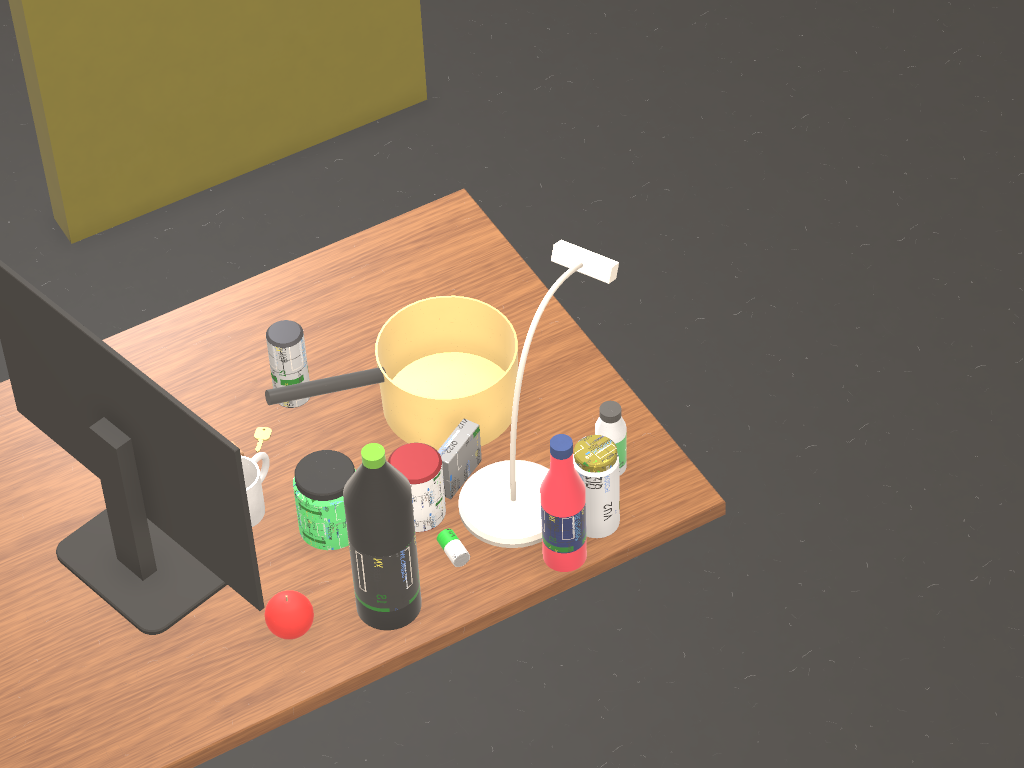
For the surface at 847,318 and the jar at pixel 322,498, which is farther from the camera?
surface at 847,318
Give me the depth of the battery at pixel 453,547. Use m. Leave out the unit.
3.90
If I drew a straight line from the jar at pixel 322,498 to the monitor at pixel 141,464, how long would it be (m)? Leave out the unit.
0.26
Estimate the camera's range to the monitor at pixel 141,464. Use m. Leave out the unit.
3.74
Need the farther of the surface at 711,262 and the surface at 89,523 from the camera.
surface at 711,262
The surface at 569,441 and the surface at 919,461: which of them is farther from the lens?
surface at 919,461
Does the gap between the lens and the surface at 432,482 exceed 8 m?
no
